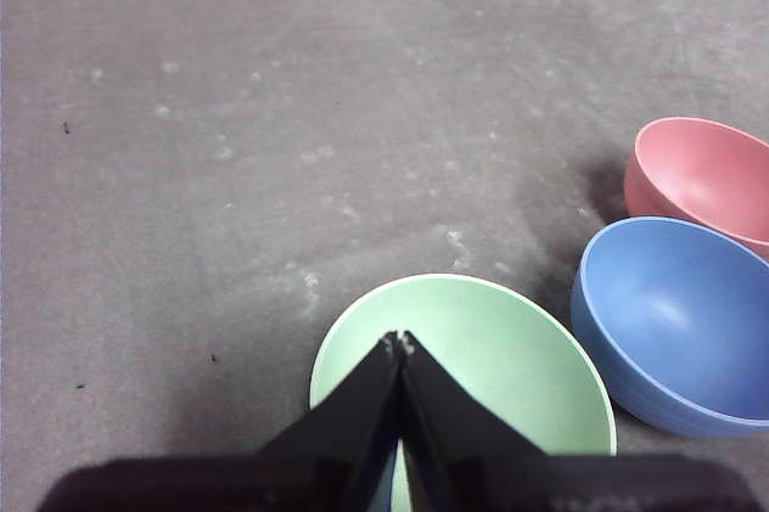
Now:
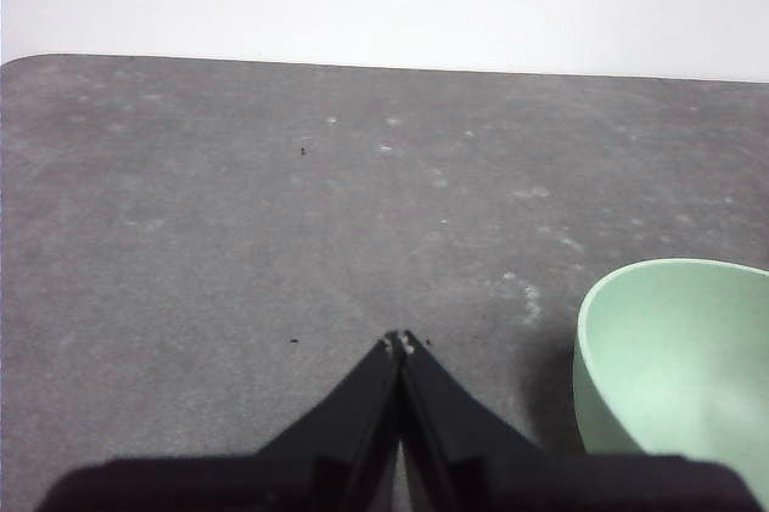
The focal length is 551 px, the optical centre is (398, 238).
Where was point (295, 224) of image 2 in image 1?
[66, 238]
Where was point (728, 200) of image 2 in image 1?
[492, 134]
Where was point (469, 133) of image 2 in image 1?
[255, 75]
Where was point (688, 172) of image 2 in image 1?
[463, 103]
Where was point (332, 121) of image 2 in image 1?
[98, 74]
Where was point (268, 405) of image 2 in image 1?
[62, 463]
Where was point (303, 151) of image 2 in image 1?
[66, 128]
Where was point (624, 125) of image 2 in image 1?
[412, 46]
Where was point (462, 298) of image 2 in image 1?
[247, 300]
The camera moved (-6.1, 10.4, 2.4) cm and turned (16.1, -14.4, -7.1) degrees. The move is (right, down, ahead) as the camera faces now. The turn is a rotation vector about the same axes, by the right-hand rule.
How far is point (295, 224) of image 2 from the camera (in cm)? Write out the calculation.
Same point in image 1: (66, 238)
Lens distortion: small
Corrected for the turn = (66, 238) rotated by (-16.1, 14.4, 7.1) degrees = (220, 358)
Shift in y = 358 - 224 = 134 px
Pixels from centre = 358 - 238 = 120 px
Depth = (focal length * move down - pixels from centre * move ahead) / shift = (551 * 10.4 - 120 * 2.4) / 134 = (5730.4 - 288) / 134 = 5442.4 / 134 = 40.6 cm
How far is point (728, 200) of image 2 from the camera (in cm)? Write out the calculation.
Same point in image 1: (492, 134)
Lens distortion: small
Corrected for the turn = (492, 134) rotated by (-16.1, 14.4, 7.1) degrees = (646, 311)
Shift in y = 311 - 200 = 111 px
Pixels from centre = 311 - 238 = 73 px
Depth = (focal length * move down - pixels from centre * move ahead) / shift = (551 * 10.4 - 73 * 2.4) / 111 = (5730.4 - 175.2) / 111 = 5555.2 / 111 = 50.0 cm
